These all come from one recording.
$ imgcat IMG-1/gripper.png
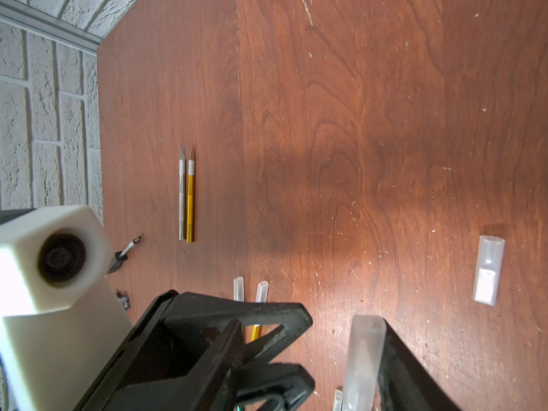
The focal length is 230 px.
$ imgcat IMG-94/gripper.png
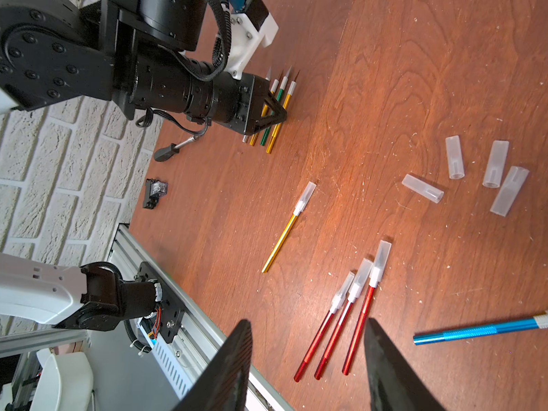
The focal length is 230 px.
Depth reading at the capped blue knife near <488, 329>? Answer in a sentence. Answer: It's about 0.192 m away.
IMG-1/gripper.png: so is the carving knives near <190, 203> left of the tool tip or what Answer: yes
